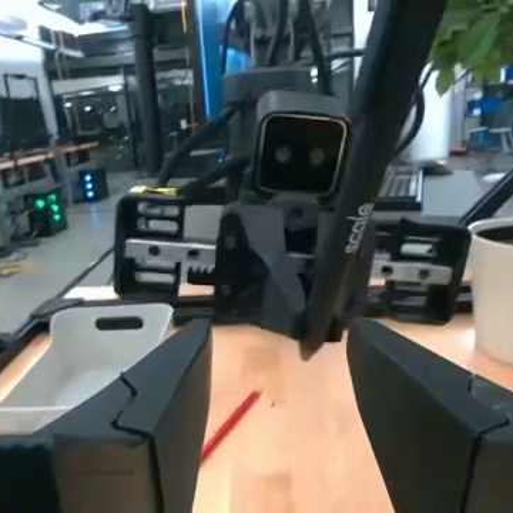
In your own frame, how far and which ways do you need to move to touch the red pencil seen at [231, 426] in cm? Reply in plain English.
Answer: Move the gripper 2.1 cm to the left, 24.4 cm down and 26.3 cm forward.
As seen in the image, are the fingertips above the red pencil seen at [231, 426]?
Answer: Yes.
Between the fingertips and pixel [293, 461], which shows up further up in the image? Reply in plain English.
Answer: In the image, the fingertips appear further up.
